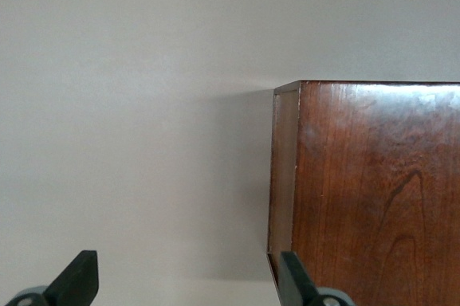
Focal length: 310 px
What is the projected distance from the fingertips to the box at [371, 195] along the approach direction?

approximately 0.243 m

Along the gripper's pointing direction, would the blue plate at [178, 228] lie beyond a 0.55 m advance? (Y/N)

not in the image

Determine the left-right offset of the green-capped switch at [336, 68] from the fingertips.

green-capped switch not found

